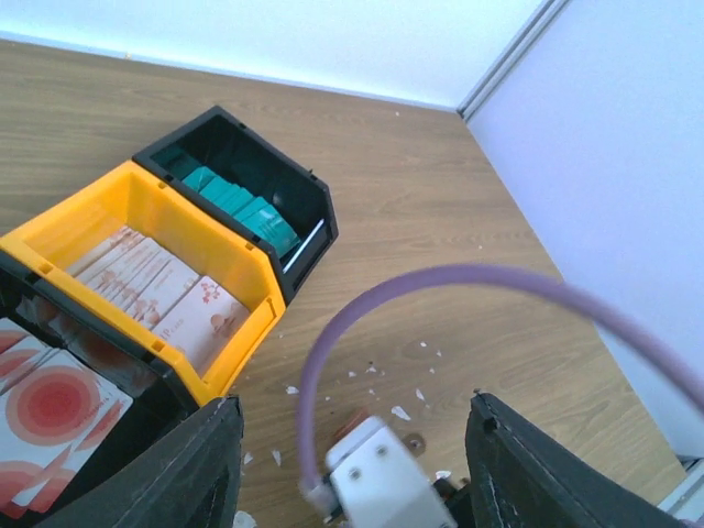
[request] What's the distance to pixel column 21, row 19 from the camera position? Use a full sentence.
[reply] Seen from the camera, pixel column 21, row 19 lies at a depth of 465 millimeters.
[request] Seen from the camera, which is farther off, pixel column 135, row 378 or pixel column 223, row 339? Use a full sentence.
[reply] Of pixel column 135, row 378 and pixel column 223, row 339, the one sitting further away is pixel column 223, row 339.
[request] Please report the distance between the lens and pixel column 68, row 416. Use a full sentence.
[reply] Pixel column 68, row 416 lies at roughly 298 millimeters from the camera.
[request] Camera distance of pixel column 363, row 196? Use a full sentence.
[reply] Pixel column 363, row 196 has a depth from the camera of 589 millimeters.
